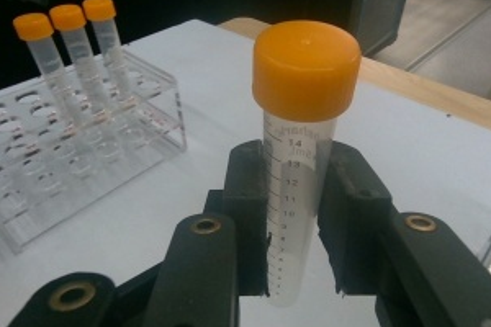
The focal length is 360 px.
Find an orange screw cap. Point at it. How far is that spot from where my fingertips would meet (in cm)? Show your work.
Where the fingertips would meet: at (294, 195), depth ~ 11.2 cm
Orange screw cap: at (31, 23), depth ~ 23.3 cm
Ahead = object depth - fingertip depth = 23.3 - 11.2 = 12.1 cm
Right of the fingertips ~ -16.4 cm
Down from the fingertips ~ -10.7 cm
Total distance = sqrt(ahead**2 + right**2 + down**2) = sqrt(12.1**2 + (-16.4)**2 + (-10.7)**2) = 23.0 cm
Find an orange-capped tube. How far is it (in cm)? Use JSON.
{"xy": [306, 61], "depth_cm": 5.6}
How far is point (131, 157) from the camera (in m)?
0.315
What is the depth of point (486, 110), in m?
0.421
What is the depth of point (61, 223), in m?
0.264
